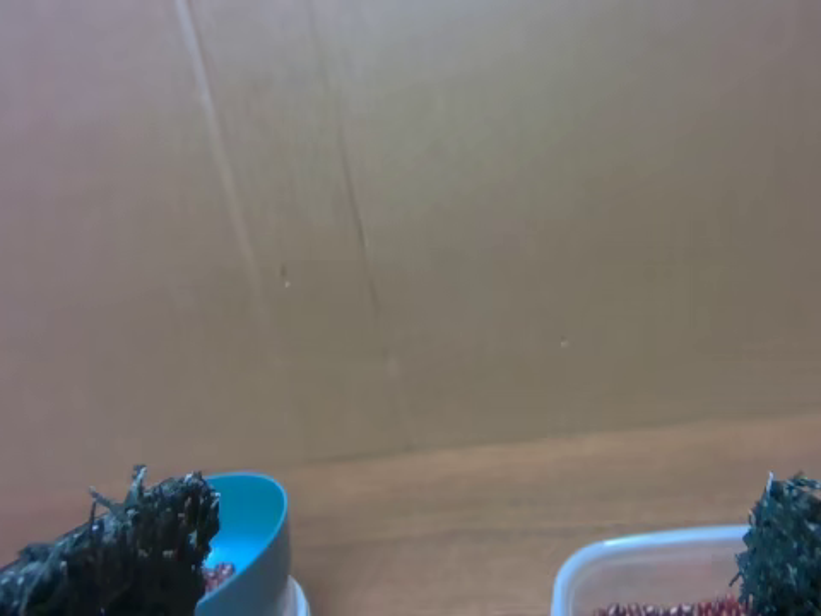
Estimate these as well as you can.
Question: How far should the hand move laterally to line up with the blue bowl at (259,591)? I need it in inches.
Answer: Left: 6 in.

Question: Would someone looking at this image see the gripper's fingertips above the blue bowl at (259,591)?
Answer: Yes.

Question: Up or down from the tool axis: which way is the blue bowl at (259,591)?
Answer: Down.

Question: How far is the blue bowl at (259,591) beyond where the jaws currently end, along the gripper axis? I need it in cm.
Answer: 17 cm.

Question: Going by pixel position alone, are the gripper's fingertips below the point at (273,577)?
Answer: No.

